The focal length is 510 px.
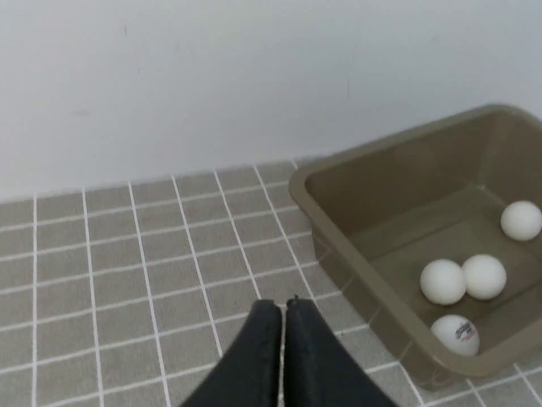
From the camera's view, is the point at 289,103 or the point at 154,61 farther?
the point at 289,103

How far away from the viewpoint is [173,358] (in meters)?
0.404

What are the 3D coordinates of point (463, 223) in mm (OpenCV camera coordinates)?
(208, 21, 549)

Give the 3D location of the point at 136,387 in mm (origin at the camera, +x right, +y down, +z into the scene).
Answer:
(-101, 138, 384)

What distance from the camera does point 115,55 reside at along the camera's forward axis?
45.3 cm

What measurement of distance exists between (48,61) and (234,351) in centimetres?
41.9

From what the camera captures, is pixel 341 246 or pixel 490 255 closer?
pixel 341 246

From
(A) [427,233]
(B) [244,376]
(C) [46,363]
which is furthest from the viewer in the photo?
(A) [427,233]

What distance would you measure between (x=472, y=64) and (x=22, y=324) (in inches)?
21.26

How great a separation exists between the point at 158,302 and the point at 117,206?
0.415ft

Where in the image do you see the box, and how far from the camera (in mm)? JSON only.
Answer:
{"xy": [390, 138], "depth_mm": 492}

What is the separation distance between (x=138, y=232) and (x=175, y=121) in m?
0.119

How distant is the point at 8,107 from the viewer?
0.454 m

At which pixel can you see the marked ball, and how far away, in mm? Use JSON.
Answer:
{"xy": [454, 334], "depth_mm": 405}

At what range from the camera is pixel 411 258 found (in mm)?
505

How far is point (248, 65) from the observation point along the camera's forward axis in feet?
1.645

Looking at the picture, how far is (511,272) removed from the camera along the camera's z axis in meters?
0.502

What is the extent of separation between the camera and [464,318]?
18.02 inches

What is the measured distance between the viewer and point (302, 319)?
0.102 m
